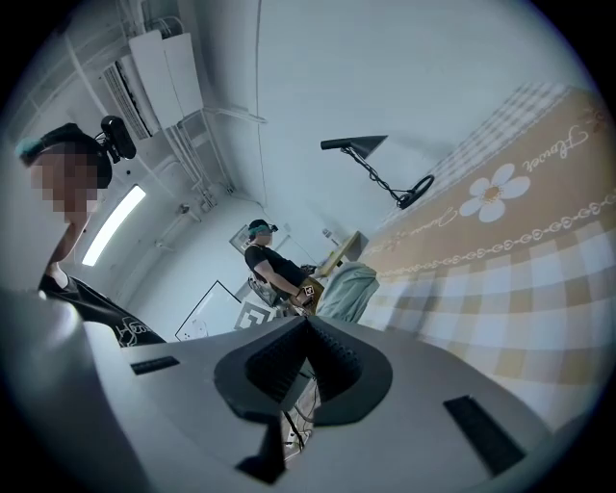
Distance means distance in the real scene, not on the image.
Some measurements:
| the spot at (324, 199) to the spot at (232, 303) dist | 1.84 m. |
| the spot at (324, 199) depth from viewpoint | 1.48 m. |
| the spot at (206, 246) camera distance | 2.39 m. |
